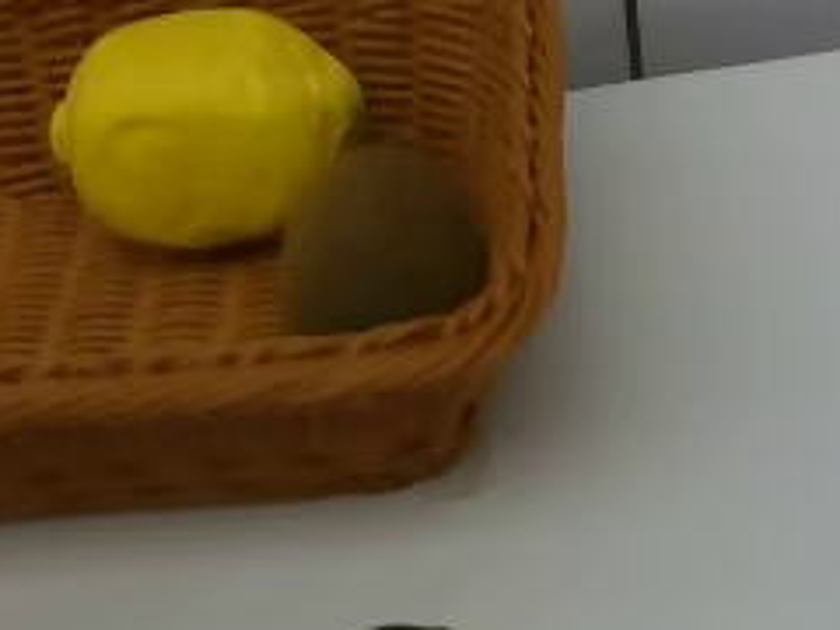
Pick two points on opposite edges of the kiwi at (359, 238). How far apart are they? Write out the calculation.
Real size ~ 5.2 cm
Edge pixels: (280, 244), (483, 231)
Apparent size = sqrt((483 - 280)**2 + (244 - 231)**2) = 203 px
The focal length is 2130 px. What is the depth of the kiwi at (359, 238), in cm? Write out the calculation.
Depth = focal length * real size / apparent size = 2130 * 5.2 / 203 = 54.6 cm
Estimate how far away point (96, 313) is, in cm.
61.2
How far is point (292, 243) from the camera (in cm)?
55.0
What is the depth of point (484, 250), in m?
0.542
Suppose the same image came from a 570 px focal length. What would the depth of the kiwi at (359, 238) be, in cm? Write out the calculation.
Depth = focal length * real size / apparent size = 570 * 5.2 / 203 = 14.6 cm
